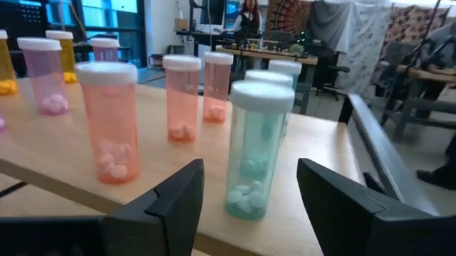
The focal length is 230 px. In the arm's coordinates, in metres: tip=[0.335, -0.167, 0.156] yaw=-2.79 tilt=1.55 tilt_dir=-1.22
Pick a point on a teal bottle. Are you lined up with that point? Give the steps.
Teal bottle: pixel (254, 145)
Going straight down, the gripper lands at: (254, 166)
Gap right in the picture ≈ -0.001 m
Gap up in the picture ≈ -0.007 m (measured parallel to the ground, though from here the point appears above the landing spot)
Picture right, in the arm's axes = (cos(yaw), sin(yaw)) = (cos(-2.79), sin(-2.79)) = (-0.939, -0.344)
Picture up, in the arm's axes = (-sin(yaw), cos(yaw)) = (0.344, -0.939)
Move = gap right · picture right + gap up · picture up = -0.001 · (-0.939, -0.344) + (-0.007) · (0.344, -0.939) = (-0.001, 0.007) m
New position = tip + move = (0.335, -0.167) + (-0.001, 0.007) = (0.334, -0.160) m
Length of the move = √((-0.001)² + 0.007²) = 0.007 m
Lined up (within 0.02 m)? 0.007 < 0.02, so yes
